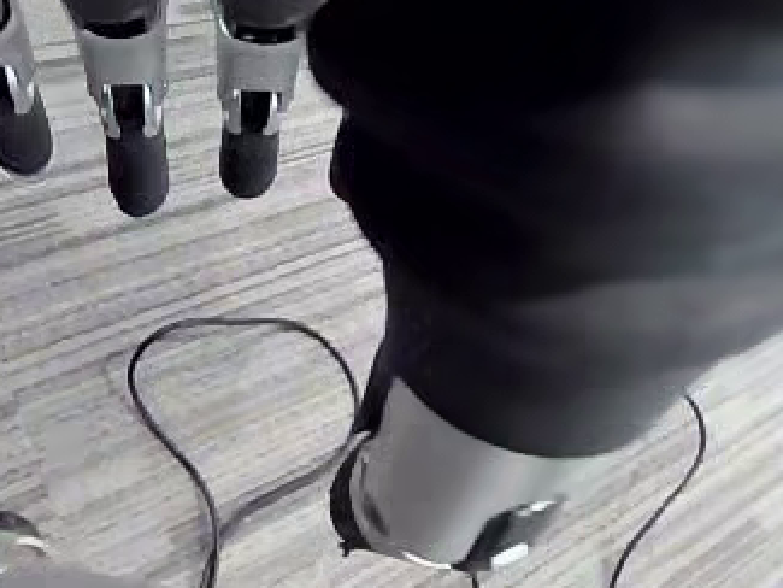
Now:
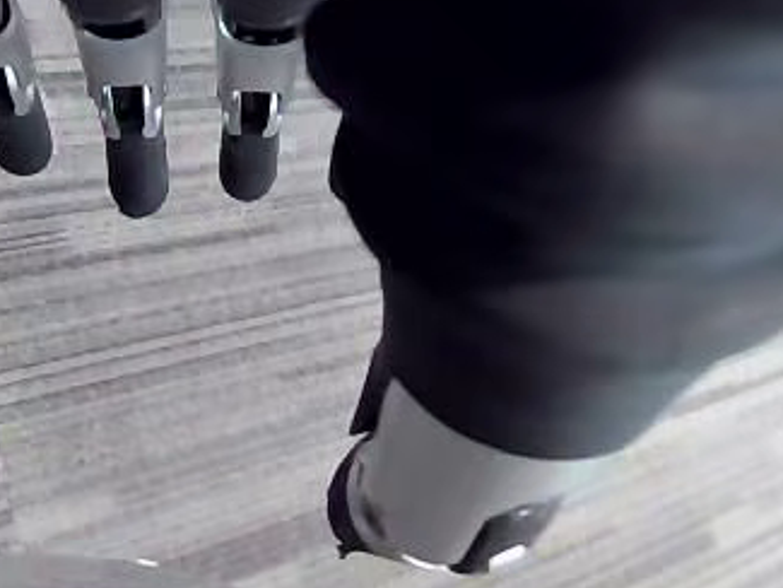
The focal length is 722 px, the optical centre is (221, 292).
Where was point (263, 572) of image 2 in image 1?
[293, 517]
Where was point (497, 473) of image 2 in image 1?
on the gripper
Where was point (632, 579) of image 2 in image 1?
[640, 482]
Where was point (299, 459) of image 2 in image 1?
[313, 407]
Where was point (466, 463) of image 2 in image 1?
on the gripper
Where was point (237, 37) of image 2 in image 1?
on the gripper
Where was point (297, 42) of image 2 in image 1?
on the gripper
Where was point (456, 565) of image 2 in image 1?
on the gripper
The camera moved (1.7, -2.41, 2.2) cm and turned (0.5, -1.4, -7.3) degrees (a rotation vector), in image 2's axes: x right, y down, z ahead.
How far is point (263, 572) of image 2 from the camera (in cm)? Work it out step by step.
Same point in image 1: (293, 517)
Lens distortion: small
Corrected for the turn = (293, 517) rotated by (-0.5, 1.4, 7.3) degrees = (281, 533)
Parallax in y = 533 - 572 = -39 px
Pixels from centre = 533 - 292 = 241 px
Depth = (focal length · move down - pixels from centre · move ahead) / parallax = (722 · (-2.41) - 241 · 2.2) / (-39) = (-1740.02 - 530.2) / (-39) = -2270.22 / (-39) = 58.2 cm
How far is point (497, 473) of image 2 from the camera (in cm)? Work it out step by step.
Same point in image 1: it moves with the camera, so can't triangulate
Depth by eye ≈ 9.5 cm
